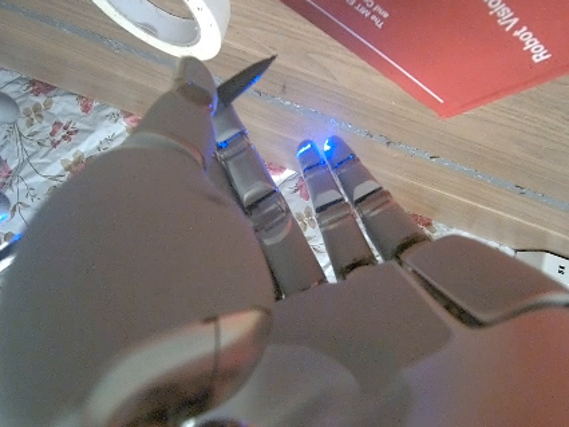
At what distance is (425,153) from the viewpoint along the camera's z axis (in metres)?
0.355

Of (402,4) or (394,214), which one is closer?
(394,214)

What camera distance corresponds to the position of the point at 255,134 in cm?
49.8

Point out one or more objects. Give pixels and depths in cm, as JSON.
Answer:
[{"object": "red notebook", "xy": [443, 27], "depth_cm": 14.4}]

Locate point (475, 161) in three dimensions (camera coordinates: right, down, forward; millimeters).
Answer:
(219, -55, 329)

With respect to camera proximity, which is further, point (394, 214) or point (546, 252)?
point (546, 252)

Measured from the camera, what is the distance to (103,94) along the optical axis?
0.559 meters

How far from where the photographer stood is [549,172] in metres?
0.298

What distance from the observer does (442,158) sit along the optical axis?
1.145 ft

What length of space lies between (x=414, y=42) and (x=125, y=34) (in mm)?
315

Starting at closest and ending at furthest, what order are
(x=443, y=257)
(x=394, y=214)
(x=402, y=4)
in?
(x=443, y=257), (x=394, y=214), (x=402, y=4)

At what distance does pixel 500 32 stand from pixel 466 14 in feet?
0.062

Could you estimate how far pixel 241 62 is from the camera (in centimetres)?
30.7

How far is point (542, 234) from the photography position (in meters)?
0.472

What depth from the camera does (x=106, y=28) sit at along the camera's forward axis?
33.9cm

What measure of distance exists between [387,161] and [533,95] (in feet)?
0.673

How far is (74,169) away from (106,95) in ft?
0.509

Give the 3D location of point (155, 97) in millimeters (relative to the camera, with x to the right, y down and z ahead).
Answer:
(-200, -168, 485)
